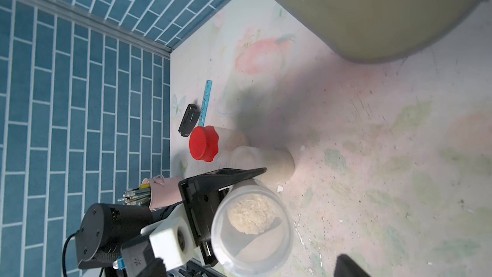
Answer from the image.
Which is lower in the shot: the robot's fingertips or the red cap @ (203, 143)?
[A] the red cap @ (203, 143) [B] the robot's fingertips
[B]
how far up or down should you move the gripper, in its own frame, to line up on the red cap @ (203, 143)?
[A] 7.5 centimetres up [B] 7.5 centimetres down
[B]
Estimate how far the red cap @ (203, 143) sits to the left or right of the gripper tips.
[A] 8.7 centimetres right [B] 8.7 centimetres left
[B]
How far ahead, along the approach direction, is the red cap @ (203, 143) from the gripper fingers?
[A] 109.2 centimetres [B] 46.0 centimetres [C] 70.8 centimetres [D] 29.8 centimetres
[D]
